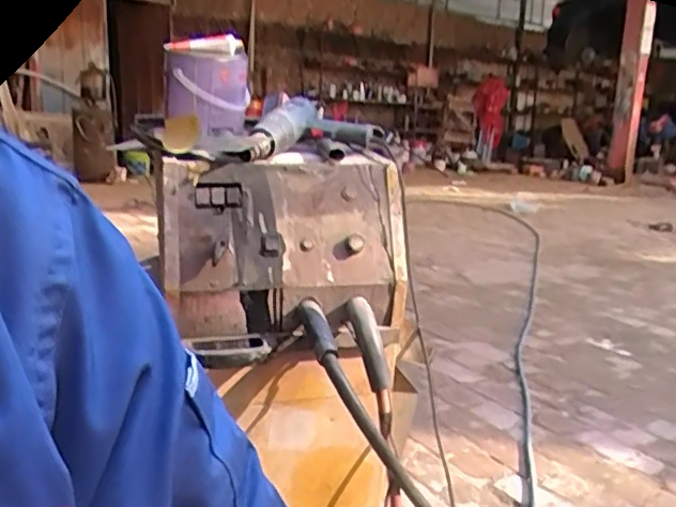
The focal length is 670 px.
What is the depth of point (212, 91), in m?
1.125
